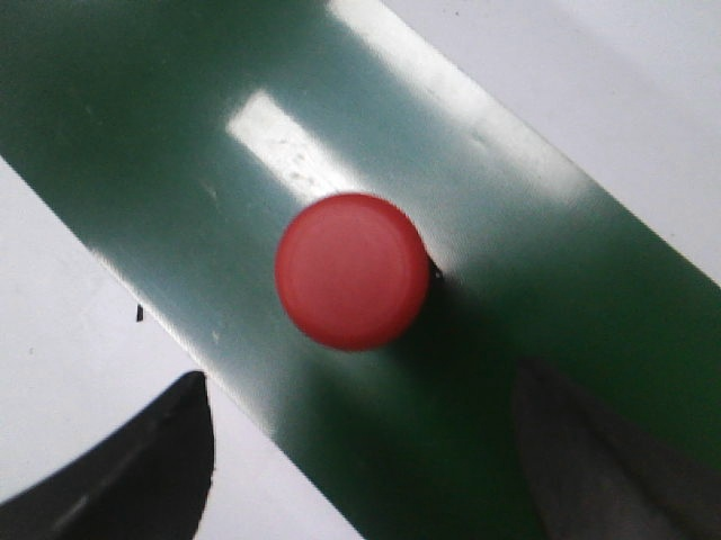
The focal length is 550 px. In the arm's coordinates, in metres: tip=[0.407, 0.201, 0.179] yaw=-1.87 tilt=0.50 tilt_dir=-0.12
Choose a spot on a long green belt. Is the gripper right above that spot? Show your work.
Long green belt: at (174, 126)
Going straight down, the gripper lands at: (393, 375)
Offset right in the picture ≈ -0.083 m
Offset up in the picture ≈ 0.099 m
Picture right, in the arm's axes = (cos(yaw), sin(yaw)) = (cos(-1.87), sin(-1.87)) = (-0.295, -0.956)
Picture up, in the arm's axes = (-sin(yaw), cos(yaw)) = (0.956, -0.295)
Move = offset right * picture right + offset up * picture up = -0.083 * (-0.295, -0.956) + 0.099 * (0.956, -0.295) = (0.119, 0.050) m
New position = tip + move = (0.407, 0.201) + (0.119, 0.050) = (0.526, 0.251) m
Distance to move = sqrt(0.119^2 + 0.050^2) = 0.129 m
Lined up (within 0.02 m)? 0.129 >= 0.02, so no
